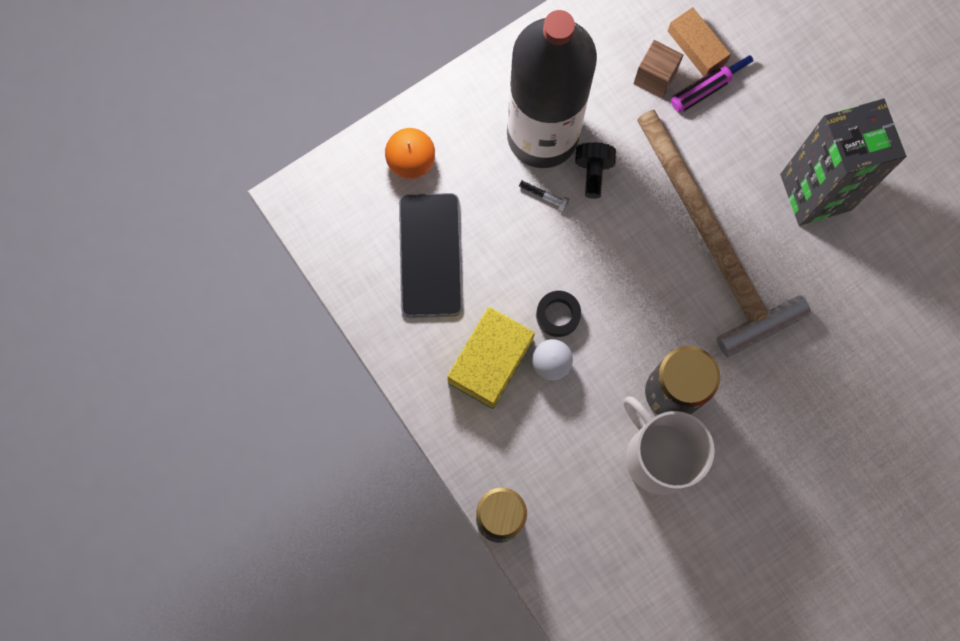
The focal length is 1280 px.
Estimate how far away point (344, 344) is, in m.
2.42
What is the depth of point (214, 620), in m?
2.32
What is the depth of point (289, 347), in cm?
241.8
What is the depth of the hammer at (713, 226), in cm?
152.7
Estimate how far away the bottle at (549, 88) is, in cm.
136.1
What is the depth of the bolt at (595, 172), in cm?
148.6
